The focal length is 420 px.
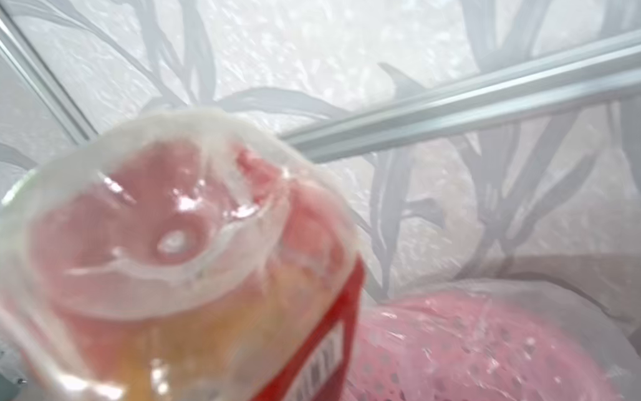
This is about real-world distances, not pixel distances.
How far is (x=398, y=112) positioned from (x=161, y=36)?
29.3cm

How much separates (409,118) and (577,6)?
143 mm

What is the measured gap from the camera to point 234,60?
484 millimetres

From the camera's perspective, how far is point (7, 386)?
0.553 m

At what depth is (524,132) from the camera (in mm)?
384

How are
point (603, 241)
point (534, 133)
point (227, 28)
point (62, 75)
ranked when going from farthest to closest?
point (62, 75) > point (227, 28) > point (603, 241) > point (534, 133)

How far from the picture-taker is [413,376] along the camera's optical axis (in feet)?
1.403

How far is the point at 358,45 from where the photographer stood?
0.409m

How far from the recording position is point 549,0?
327mm

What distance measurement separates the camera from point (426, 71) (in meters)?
0.394

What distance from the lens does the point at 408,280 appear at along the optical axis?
1.850 feet

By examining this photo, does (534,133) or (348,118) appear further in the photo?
(348,118)

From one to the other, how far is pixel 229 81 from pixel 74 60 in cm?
27.8

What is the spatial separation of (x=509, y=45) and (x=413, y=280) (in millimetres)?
294

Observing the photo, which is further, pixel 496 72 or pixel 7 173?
pixel 7 173

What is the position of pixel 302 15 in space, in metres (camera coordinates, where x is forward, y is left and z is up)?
(0.417, 0.019, 0.155)

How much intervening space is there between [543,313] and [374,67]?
0.245m

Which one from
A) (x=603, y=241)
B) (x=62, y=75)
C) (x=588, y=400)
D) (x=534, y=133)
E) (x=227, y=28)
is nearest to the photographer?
(x=588, y=400)

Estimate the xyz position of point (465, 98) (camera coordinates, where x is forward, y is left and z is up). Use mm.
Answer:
(385, -121, 77)

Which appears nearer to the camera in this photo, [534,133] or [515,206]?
[534,133]

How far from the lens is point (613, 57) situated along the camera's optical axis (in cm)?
32.3

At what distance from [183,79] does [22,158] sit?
311 millimetres

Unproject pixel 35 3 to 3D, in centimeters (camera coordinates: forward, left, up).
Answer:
(58.0, 38.5, 24.4)
